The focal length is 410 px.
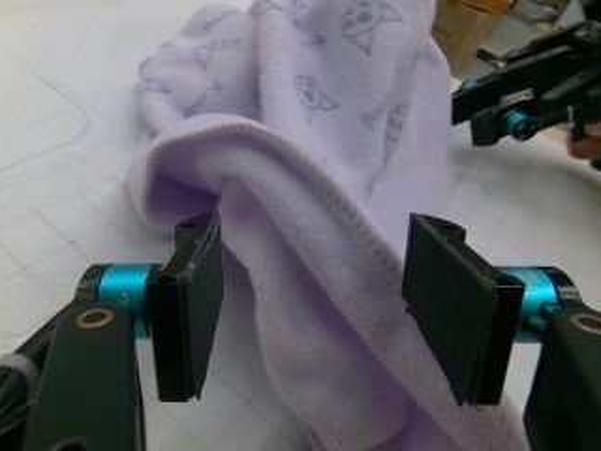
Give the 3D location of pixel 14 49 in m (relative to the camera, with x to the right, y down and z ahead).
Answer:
(-0.184, -0.113, 0.249)

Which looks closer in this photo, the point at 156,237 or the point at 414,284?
the point at 414,284

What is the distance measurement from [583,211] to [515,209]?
2.64 inches

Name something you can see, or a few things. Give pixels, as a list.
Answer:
- towel (346,111)

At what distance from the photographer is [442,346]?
8.3cm

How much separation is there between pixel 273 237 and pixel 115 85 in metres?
0.200

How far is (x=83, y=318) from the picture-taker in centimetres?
6.5

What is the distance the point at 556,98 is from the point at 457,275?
24.0 cm

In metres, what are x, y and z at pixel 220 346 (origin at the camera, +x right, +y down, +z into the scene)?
(-0.029, 0.044, 0.148)

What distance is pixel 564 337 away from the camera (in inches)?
2.59

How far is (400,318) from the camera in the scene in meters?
0.102

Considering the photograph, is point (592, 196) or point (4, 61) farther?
point (592, 196)

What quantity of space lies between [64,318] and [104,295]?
0.036 feet

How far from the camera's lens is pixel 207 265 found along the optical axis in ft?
0.279

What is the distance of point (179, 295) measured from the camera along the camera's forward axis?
70 millimetres

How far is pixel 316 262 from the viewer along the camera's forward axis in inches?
4.00

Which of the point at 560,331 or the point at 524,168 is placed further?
the point at 524,168

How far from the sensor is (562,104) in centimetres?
26.4
